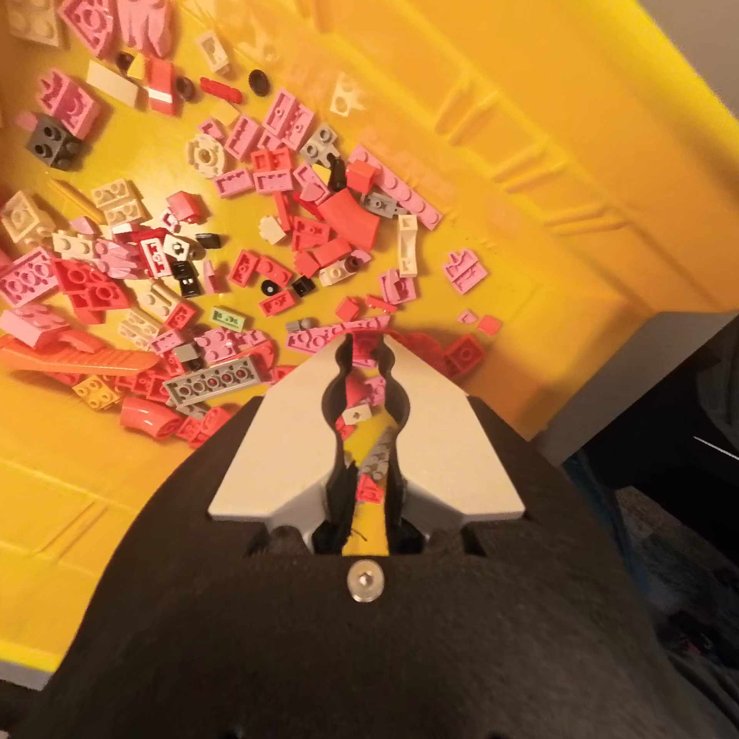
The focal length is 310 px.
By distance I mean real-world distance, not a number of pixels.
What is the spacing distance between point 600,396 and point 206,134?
24.5 centimetres

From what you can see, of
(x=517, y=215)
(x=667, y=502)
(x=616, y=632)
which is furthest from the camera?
(x=667, y=502)

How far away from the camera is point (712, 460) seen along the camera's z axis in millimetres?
322

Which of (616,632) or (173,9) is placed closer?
(616,632)

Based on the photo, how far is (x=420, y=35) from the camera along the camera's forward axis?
0.068 metres

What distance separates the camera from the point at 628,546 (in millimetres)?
1170

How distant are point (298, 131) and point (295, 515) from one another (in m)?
0.146

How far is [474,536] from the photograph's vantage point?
0.061 metres

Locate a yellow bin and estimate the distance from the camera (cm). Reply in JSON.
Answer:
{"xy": [499, 100], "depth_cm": 7.2}

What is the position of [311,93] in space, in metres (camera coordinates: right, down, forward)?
(-0.022, -0.104, 0.117)

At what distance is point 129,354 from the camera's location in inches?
6.26

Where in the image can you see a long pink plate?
(319, 337)

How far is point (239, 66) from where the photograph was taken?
4.87 inches

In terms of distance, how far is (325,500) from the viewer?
0.069 m

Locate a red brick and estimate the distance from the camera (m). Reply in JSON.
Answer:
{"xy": [366, 344], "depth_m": 0.162}

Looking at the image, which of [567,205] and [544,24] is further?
[567,205]

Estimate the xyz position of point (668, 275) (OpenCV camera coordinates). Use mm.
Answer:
(89, -28, 92)

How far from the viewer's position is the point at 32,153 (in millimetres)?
131

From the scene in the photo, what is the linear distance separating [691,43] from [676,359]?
0.147 meters

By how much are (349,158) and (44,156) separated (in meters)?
0.123
